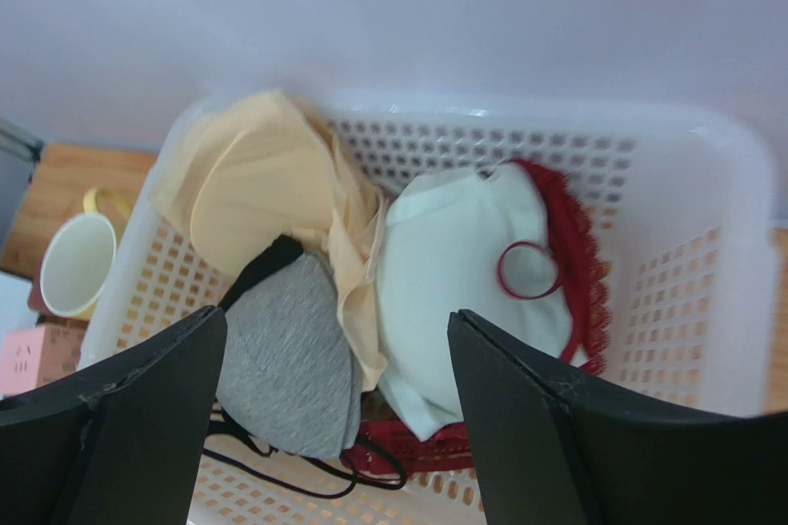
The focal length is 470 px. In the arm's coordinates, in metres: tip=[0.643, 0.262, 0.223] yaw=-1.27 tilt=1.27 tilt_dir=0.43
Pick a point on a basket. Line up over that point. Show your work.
Basket: at (743, 164)
Spot straight below the gripper: (431, 371)
Error right in the image: about 0.151 m
Error up in the image: about 0.072 m
Image right, in the arm's axes = (cos(yaw), sin(yaw)) = (cos(-1.27), sin(-1.27)) = (0.296, -0.955)
Image up, in the arm's axes = (-sin(yaw), cos(yaw)) = (0.955, 0.296)
Move = error right * image right + error up * image up = 0.151 * (0.296, -0.955) + 0.072 * (0.955, 0.296) = (0.113, -0.123) m
Target = tip + move = (0.643, 0.262) + (0.113, -0.123) = (0.756, 0.139) m
Length of the move = sqrt(0.113^2 + (-0.123)^2) = 0.167 m
Already lined up (within 0.02 m)? 0.167 >= 0.02, so no
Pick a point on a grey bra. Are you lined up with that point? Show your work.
Grey bra: at (297, 350)
Spot straight below the gripper: (431, 371)
Error right in the image: about -0.075 m
Error up in the image: about 0.014 m
Image right, in the arm's axes = (cos(yaw), sin(yaw)) = (cos(-1.27), sin(-1.27)) = (0.296, -0.955)
Image up, in the arm's axes = (-sin(yaw), cos(yaw)) = (0.955, 0.296)
Move = error right * image right + error up * image up = -0.075 * (0.296, -0.955) + 0.014 * (0.955, 0.296) = (-0.009, 0.076) m
Target = tip + move = (0.643, 0.262) + (-0.009, 0.076) = (0.634, 0.338) m
Length of the move = sqrt((-0.009)^2 + 0.076^2) = 0.077 m
Lined up (within 0.02 m)? 0.077 >= 0.02, so no
